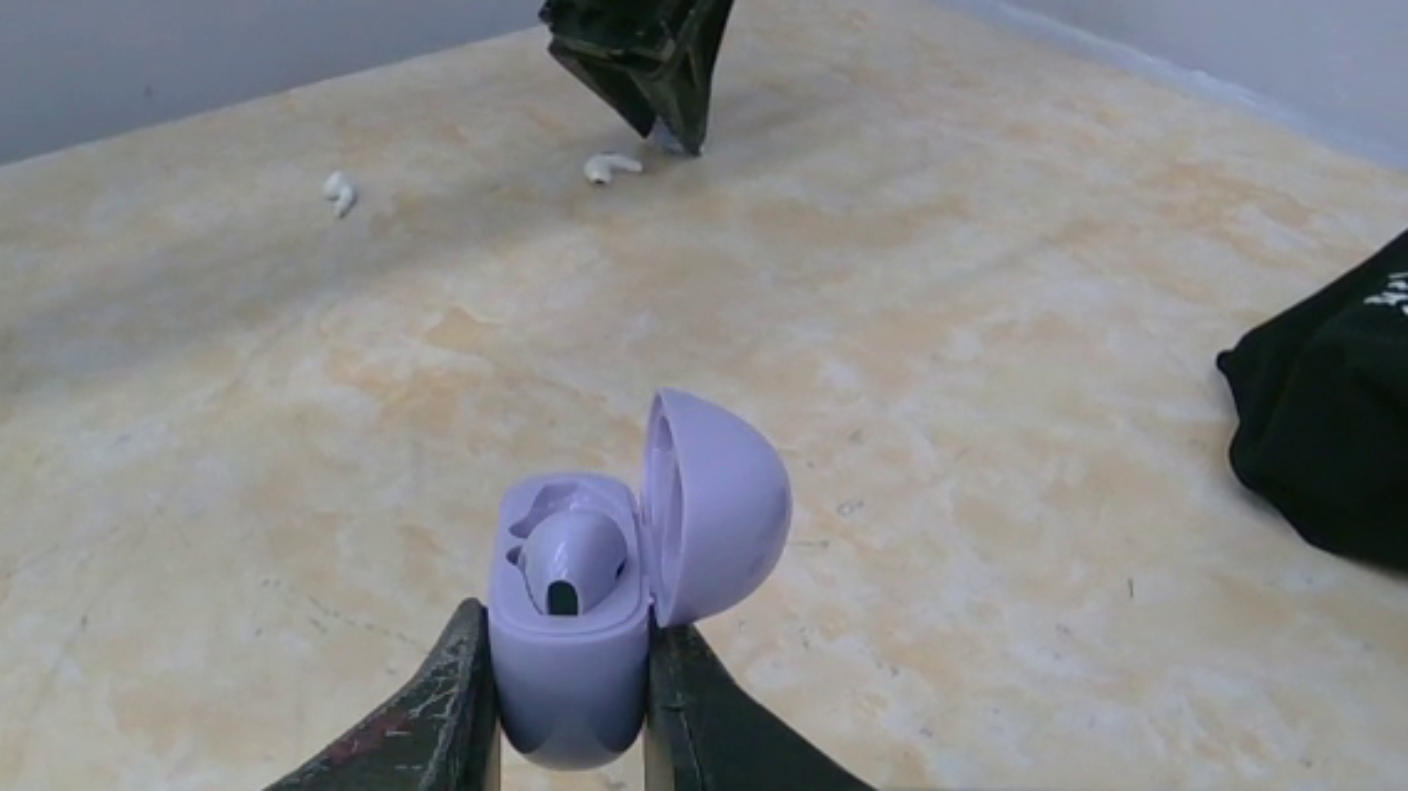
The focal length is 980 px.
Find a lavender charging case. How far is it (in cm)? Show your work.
Pixel: (586, 561)
Edge pixels: (500, 704), (734, 414)
Size in pixels = √((734 - 500)² + (704 - 414)²) = 373 px
True size ≈ 4.7 cm
Depth = focal length × true size / size in pixels = 980 × 4.7 / 373 = 12.3 cm
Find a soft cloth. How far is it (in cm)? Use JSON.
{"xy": [1320, 375], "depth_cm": 30.2}
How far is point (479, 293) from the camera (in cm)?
44.5
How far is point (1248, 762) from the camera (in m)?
0.26
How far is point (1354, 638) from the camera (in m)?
0.29
